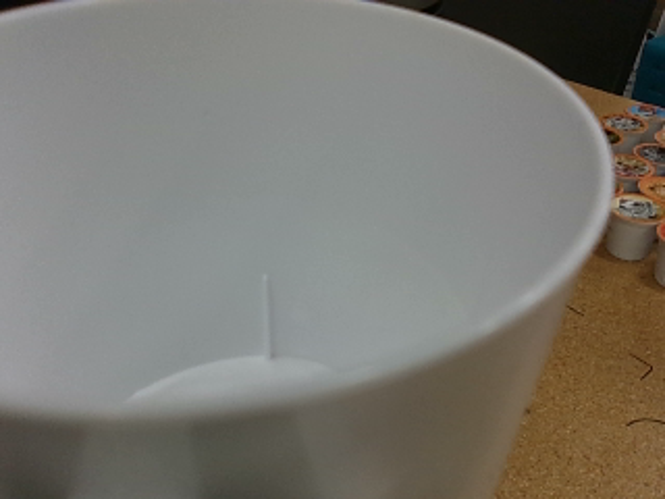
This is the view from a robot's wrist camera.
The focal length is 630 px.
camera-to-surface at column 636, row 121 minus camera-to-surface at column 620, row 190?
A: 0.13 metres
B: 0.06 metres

A

